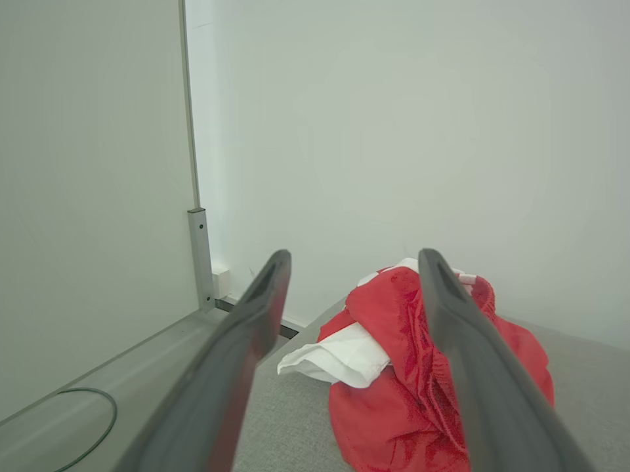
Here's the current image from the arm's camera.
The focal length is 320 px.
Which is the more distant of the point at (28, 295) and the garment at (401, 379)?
The point at (28, 295), it's more distant.
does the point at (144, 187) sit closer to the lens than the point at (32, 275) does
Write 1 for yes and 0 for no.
0
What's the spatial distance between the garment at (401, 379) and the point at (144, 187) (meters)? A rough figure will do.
That's roughly 0.72m.
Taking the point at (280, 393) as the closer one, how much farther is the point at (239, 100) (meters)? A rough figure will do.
The point at (239, 100) sits 0.55m further back.
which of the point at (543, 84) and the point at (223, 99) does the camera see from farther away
Probably the point at (223, 99).
